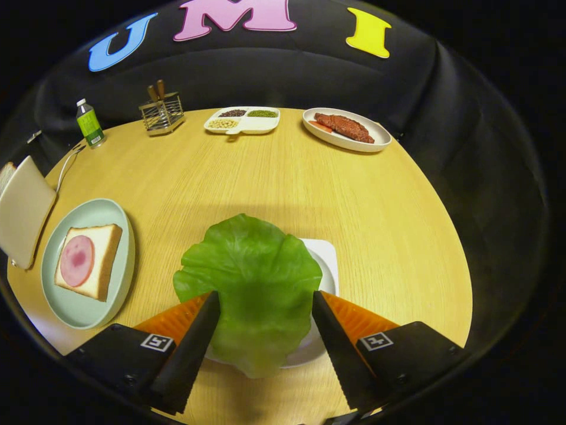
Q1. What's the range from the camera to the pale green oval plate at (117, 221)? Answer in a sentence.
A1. It's 18.1 centimeters away.

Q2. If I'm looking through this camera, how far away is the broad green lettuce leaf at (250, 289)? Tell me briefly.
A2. About 13.8 centimeters from the camera.

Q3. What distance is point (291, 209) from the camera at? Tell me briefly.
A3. About 23.7 centimeters.

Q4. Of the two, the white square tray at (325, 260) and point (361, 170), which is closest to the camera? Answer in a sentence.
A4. The nearer one is the white square tray at (325, 260).

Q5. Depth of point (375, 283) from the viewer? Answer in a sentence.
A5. It's about 17.7 centimeters away.

